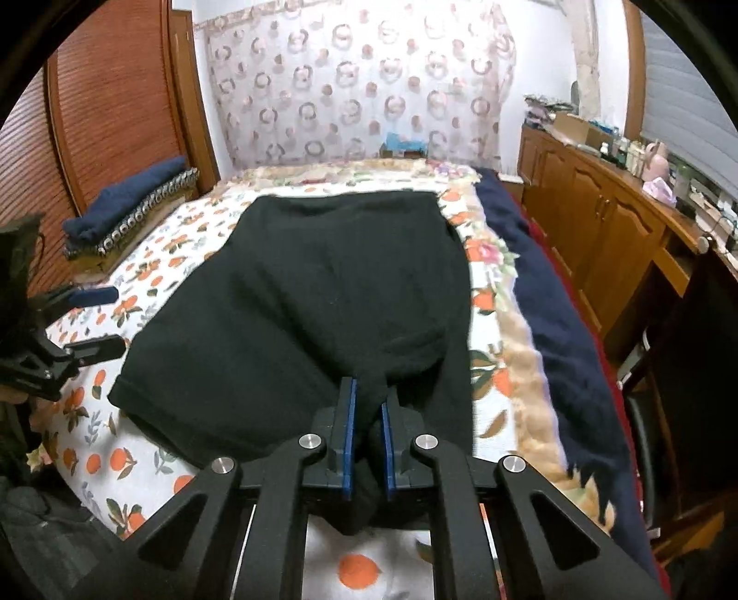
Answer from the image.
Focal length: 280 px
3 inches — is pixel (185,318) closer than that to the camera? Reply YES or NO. NO
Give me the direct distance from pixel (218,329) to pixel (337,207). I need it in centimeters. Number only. 18
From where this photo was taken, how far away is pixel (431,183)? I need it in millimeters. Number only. 1019
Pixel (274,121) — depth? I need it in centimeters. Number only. 163
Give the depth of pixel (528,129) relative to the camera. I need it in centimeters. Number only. 137
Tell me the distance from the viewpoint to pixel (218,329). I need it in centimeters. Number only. 16
